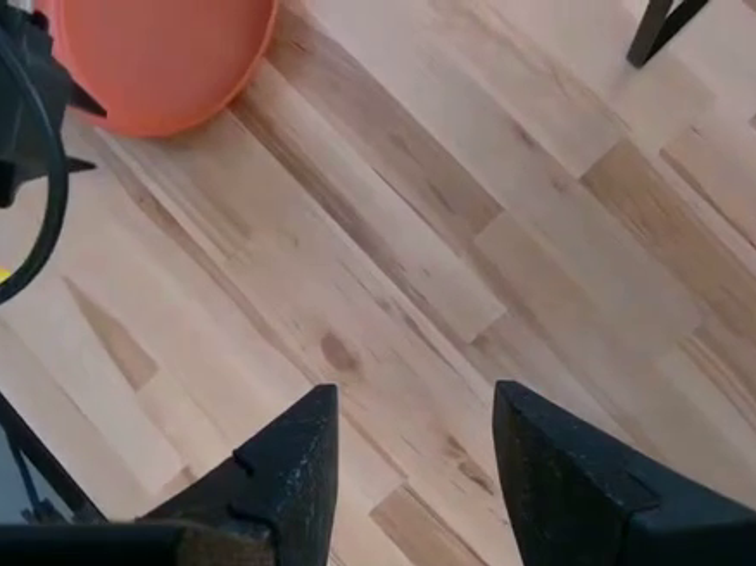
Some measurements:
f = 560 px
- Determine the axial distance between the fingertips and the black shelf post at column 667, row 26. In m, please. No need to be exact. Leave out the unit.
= 0.28
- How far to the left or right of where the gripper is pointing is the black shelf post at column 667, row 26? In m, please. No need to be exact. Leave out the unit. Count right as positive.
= +0.17
